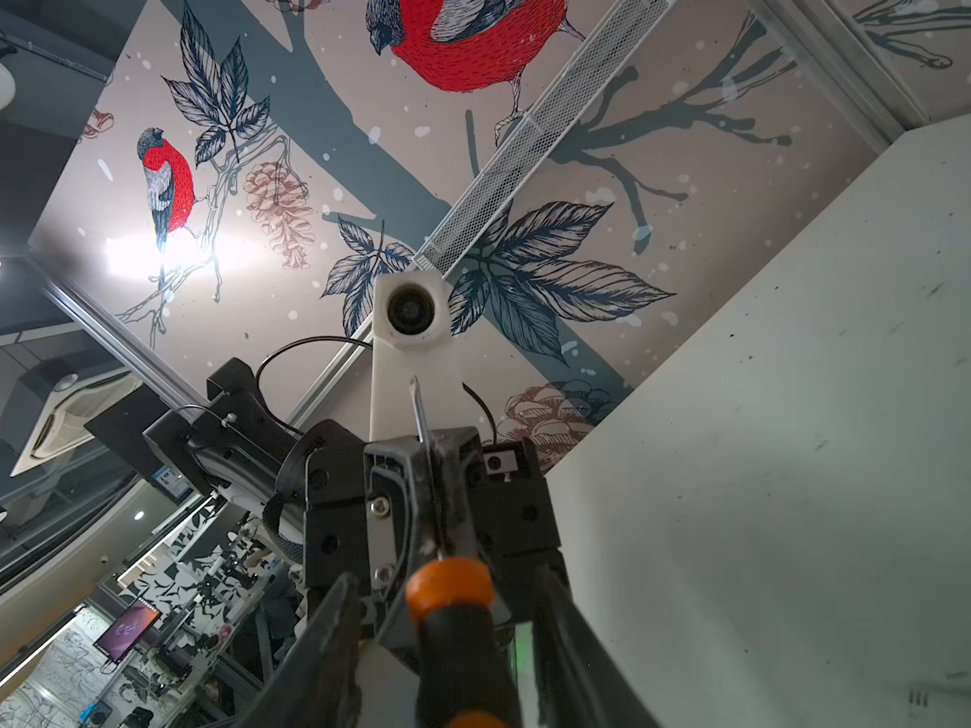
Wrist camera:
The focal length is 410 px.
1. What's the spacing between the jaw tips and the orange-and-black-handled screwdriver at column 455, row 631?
~0.7 in.
